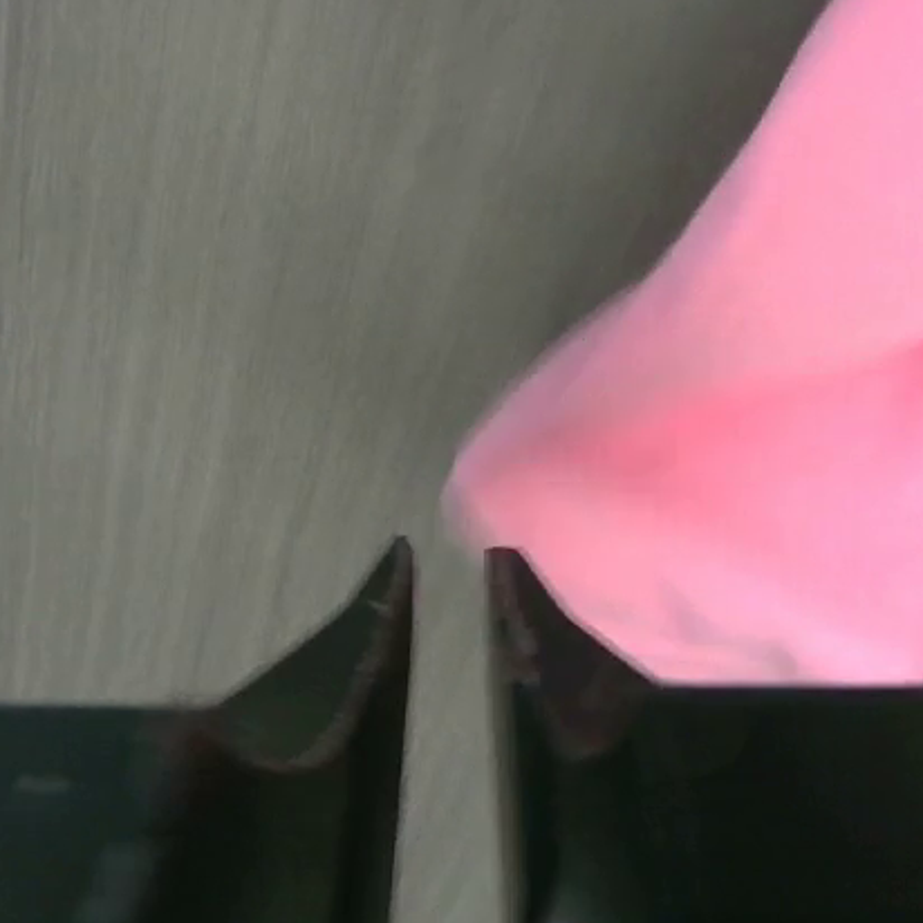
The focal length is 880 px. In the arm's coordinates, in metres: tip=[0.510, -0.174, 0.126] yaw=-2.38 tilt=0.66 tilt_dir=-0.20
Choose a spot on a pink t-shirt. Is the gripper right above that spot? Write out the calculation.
Pink t-shirt: at (879, 402)
Spot straight below the gripper: (597, 417)
Error right in the picture ≈ 0.064 m
Error up in the picture ≈ 0.011 m
Picture right, in the arm's axes = (cos(yaw), sin(yaw)) = (cos(-2.38), sin(-2.38)) = (-0.724, -0.690)
Picture up, in the arm's axes = (-sin(yaw), cos(yaw)) = (0.690, -0.724)
Move = error right · picture right + error up · picture up = 0.064 · (-0.724, -0.690) + 0.011 · (0.690, -0.724) = (-0.039, -0.052) m
New position = tip + move = (0.510, -0.174) + (-0.039, -0.052) = (0.471, -0.226) m
Length of the move = √((-0.039)² + (-0.052)²) = 0.065 m
Lined up (within 0.02 m)? 0.065 ≥ 0.02, so no
